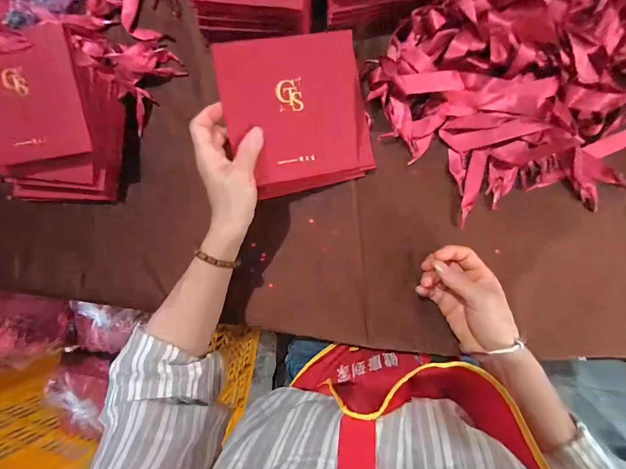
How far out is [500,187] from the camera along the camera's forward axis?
0.34m

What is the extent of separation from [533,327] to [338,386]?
0.818ft

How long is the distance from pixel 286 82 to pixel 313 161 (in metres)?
0.09

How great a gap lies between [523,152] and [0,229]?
86.0 centimetres

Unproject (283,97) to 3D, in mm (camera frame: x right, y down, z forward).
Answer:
(-30, -142, 304)

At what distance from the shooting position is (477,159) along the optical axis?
13.78 inches

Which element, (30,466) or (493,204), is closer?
(493,204)

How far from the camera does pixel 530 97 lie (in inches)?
13.03

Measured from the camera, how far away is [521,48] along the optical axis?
0.30m

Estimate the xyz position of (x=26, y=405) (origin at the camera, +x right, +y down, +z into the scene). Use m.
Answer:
(-0.770, 0.458, 0.783)

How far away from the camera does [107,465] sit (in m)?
0.21

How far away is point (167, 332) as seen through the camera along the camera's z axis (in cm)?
29.0

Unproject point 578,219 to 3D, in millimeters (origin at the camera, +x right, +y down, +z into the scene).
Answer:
(303, -17, 333)

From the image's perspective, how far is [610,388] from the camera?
0.73 meters

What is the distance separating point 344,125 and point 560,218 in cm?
27.2

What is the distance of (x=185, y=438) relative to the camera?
0.24 metres

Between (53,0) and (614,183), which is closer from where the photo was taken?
(614,183)

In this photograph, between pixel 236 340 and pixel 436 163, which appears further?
pixel 236 340

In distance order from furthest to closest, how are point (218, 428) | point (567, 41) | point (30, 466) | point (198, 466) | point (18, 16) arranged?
point (30, 466) > point (18, 16) > point (567, 41) > point (218, 428) > point (198, 466)

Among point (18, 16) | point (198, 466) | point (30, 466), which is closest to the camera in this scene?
point (198, 466)

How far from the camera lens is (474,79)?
1.114 ft

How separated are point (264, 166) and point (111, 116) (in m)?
0.24

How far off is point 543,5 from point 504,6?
0.04 meters
